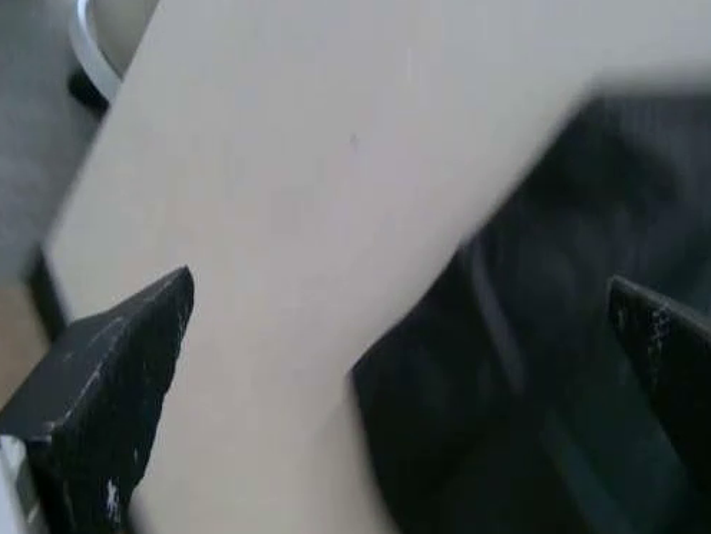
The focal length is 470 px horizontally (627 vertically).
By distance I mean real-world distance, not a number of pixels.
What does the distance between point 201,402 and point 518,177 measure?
0.41 meters

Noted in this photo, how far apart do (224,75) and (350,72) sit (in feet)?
0.52

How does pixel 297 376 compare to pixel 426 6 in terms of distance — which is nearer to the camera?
pixel 426 6

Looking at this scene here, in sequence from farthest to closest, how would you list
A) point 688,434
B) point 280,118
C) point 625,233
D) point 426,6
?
point 280,118, point 426,6, point 625,233, point 688,434

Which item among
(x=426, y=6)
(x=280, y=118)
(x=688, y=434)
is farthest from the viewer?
(x=280, y=118)

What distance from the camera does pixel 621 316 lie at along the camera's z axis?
0.373 ft

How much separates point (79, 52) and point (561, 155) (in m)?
1.02

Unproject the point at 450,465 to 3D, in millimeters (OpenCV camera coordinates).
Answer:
(66, 105, 327)

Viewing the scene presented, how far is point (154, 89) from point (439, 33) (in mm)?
361

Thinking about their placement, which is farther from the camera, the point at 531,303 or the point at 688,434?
the point at 531,303

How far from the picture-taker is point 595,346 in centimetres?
28.2

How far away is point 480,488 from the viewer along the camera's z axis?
1.050ft

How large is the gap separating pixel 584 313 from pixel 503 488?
0.336ft

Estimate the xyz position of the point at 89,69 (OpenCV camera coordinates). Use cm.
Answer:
(-55.3, -30.6, 94.8)

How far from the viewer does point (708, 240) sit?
0.849ft

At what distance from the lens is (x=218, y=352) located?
1.751ft

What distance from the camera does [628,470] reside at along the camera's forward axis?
0.915 ft

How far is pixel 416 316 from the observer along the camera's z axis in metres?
0.36

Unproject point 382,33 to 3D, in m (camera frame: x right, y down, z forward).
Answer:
(0.021, -0.145, 0.390)

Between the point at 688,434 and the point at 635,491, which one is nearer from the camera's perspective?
the point at 688,434

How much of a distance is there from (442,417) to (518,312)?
7.7 cm

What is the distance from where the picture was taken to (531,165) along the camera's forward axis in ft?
1.11

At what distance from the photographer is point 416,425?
1.134ft
